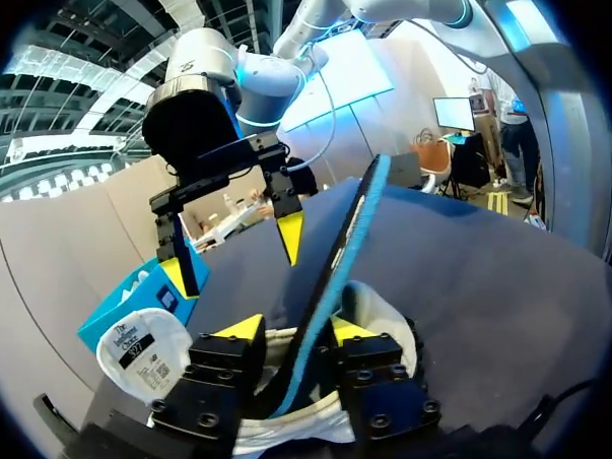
pixel 141,336 depth value ... 0.10 metres
pixel 136,212 ↔ pixel 141,336 distance ... 2.55 metres
proximity winner pixel 244,84 vs pixel 412,95 ... pixel 244,84
farther one between pixel 387,196 and pixel 236,183 ... pixel 236,183
sensor-to-pixel 136,212 distance ... 1.88 metres
real distance pixel 387,196 to pixel 236,183 ... 1.95 metres
3D distance between pixel 289,141 and pixel 412,95 ... 1.50 metres
